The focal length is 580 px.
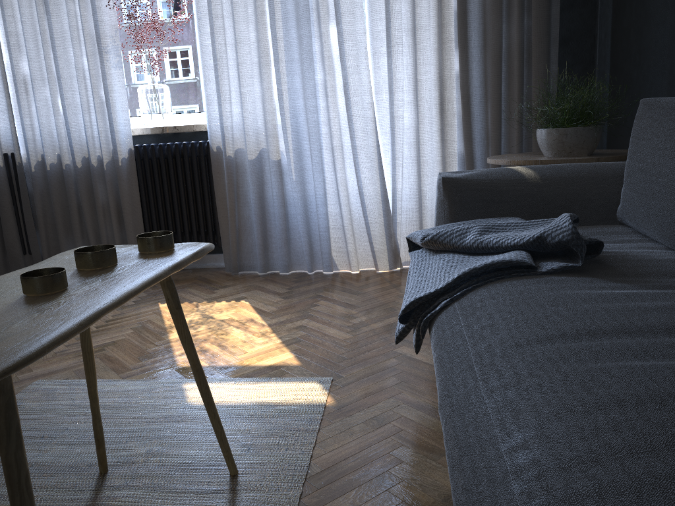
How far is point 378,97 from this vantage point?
302 cm

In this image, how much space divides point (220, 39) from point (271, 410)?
2109mm

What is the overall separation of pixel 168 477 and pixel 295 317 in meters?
1.17

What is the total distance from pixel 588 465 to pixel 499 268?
77 centimetres

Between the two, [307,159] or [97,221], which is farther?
[97,221]

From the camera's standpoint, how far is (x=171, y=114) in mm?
3387

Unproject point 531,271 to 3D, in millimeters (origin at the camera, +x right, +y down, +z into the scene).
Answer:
(435, 20, 1309)

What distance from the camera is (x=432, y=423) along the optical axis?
1.52 metres

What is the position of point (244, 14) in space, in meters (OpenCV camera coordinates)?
(-0.47, -1.26, 2.98)

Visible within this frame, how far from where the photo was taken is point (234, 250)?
3248 mm

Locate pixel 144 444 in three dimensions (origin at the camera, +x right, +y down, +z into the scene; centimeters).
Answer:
(-49, 47, 150)

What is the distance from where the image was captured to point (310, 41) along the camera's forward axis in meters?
2.94

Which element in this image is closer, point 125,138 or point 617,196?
point 617,196

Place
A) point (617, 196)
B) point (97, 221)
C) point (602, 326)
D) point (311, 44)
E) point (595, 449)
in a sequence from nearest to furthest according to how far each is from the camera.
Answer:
1. point (595, 449)
2. point (602, 326)
3. point (617, 196)
4. point (311, 44)
5. point (97, 221)

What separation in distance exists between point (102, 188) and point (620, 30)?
2.77 metres

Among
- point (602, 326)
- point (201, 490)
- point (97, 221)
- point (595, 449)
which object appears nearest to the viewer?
point (595, 449)

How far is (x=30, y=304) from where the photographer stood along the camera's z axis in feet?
2.71

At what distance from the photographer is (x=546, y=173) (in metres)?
1.92

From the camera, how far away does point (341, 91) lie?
3030 mm

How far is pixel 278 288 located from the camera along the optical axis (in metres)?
2.94

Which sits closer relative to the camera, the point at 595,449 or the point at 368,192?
the point at 595,449

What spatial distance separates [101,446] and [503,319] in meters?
0.95

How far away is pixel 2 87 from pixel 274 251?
1.76m
